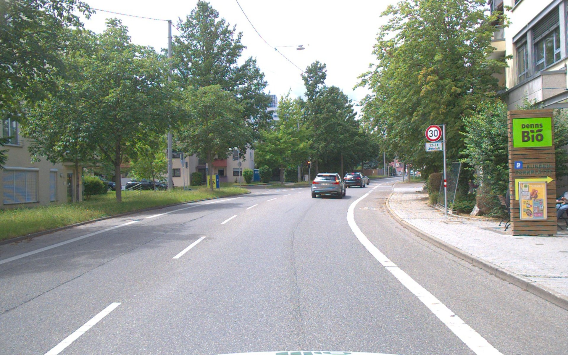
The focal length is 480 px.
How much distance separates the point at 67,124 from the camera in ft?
65.5

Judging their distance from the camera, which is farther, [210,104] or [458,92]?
[210,104]

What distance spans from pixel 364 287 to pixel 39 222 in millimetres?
11937

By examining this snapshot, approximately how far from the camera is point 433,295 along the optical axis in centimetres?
627

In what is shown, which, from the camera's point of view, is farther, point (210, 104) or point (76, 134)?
point (210, 104)

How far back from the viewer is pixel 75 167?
29521 millimetres

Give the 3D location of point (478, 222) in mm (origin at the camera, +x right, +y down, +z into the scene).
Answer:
(6033, 1433, 15175)

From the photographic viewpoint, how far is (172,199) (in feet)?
89.7

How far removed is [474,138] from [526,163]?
449cm

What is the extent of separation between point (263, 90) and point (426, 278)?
61.0 m

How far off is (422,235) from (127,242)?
7.41 meters

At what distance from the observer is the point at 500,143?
1502 cm

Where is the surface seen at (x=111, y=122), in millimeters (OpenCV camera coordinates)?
(-9101, -2579, 24603)

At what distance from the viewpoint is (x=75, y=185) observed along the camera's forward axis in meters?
35.5

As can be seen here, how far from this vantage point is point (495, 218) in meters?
15.7

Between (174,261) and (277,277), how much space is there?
7.58 ft

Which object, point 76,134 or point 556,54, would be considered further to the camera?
point 76,134

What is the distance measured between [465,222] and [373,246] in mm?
5807

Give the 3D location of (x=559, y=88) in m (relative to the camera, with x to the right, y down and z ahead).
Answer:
(8.99, -2.74, 15.86)

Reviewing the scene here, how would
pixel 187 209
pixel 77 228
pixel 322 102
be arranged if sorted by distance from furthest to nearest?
pixel 322 102
pixel 187 209
pixel 77 228

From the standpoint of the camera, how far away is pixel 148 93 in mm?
23087

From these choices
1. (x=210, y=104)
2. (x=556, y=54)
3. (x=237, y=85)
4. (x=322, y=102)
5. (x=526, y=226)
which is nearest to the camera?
(x=526, y=226)

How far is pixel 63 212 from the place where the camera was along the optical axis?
56.8 feet
